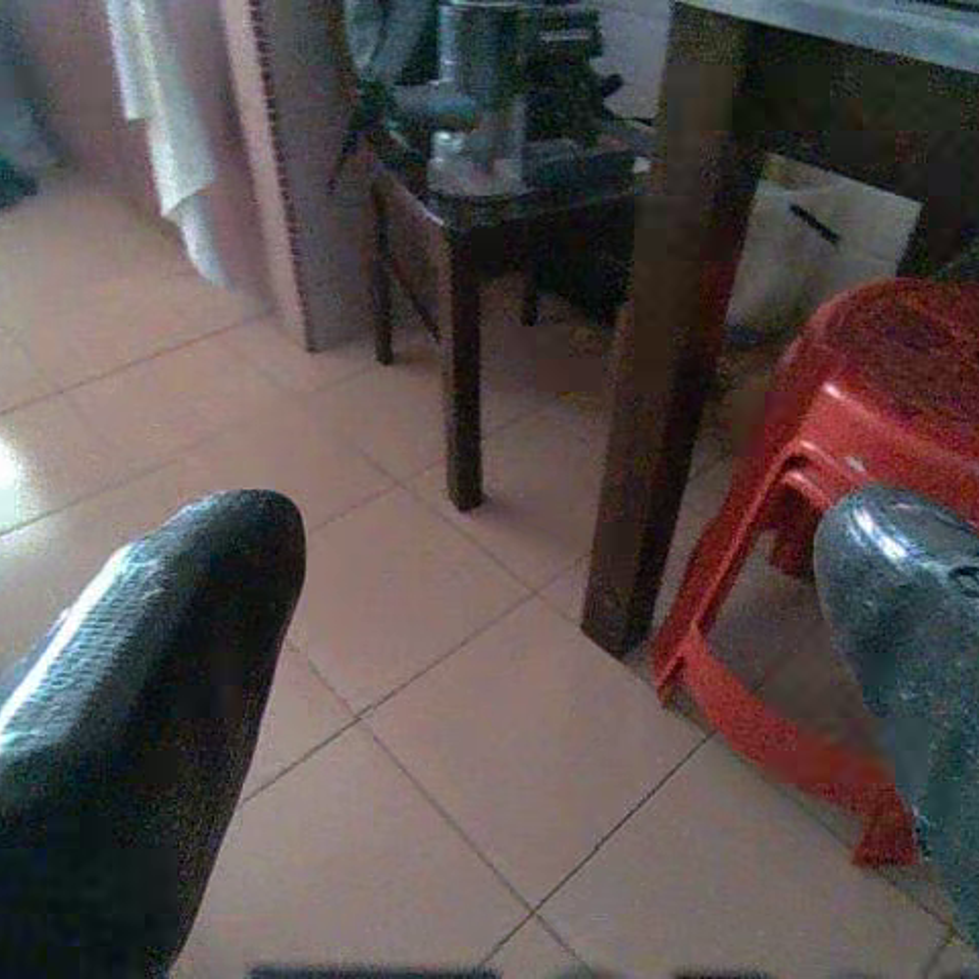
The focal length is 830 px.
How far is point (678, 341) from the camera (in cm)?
68.4
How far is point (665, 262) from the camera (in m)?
0.652
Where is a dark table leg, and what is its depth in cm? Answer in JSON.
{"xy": [692, 225], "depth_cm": 61.7}
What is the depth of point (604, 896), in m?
0.790
